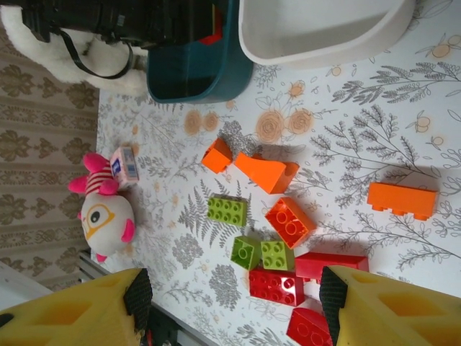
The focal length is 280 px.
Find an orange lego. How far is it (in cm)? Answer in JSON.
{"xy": [404, 200], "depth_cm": 22.4}
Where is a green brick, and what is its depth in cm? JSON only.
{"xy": [277, 256], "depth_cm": 31.6}
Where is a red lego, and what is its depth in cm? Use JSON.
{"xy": [279, 286], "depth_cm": 31.3}
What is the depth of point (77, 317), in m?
0.068
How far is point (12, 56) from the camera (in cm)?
60.1
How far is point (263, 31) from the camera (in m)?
0.315
